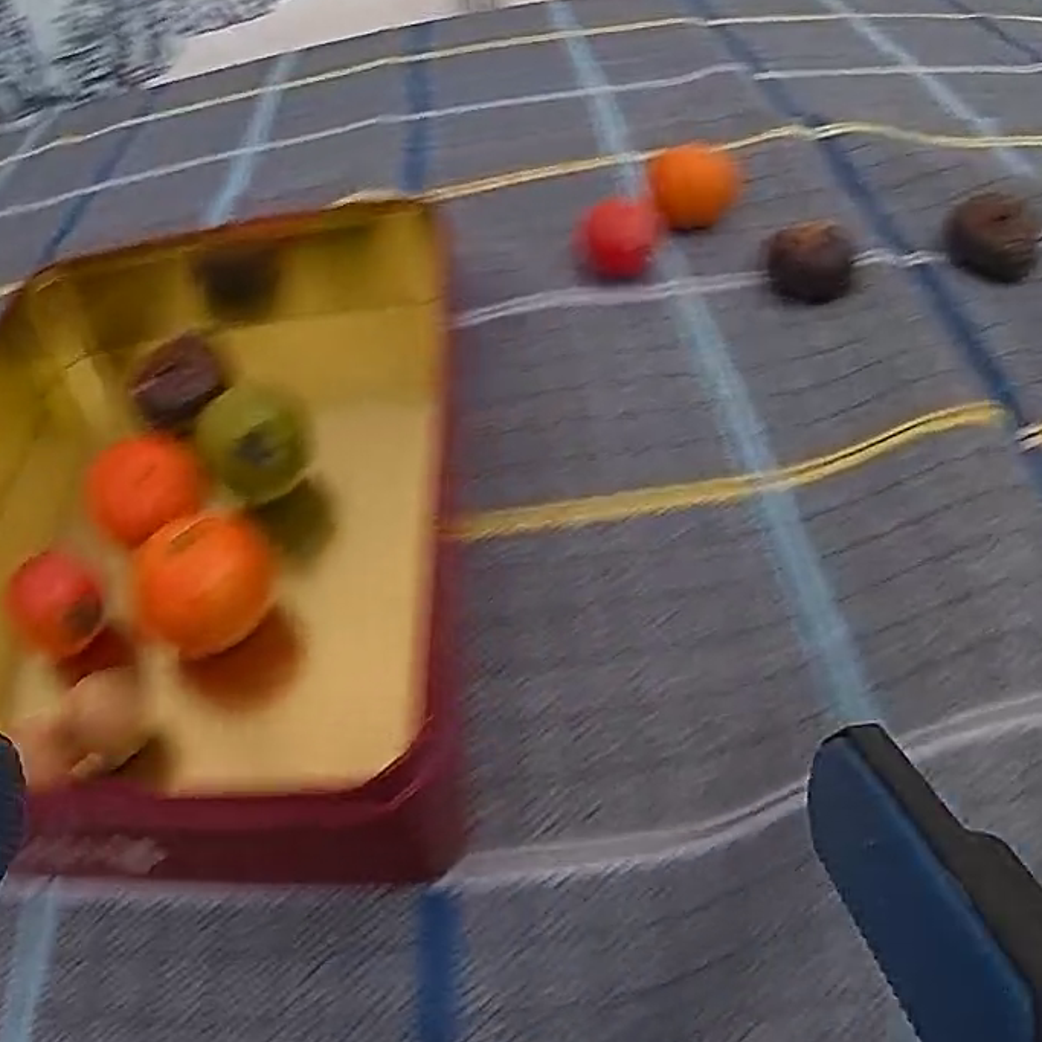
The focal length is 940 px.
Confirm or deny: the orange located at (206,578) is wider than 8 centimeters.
no
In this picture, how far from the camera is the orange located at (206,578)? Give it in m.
0.246 meters
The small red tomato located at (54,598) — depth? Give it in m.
0.257 meters
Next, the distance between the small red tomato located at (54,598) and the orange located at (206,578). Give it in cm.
5.1 centimeters
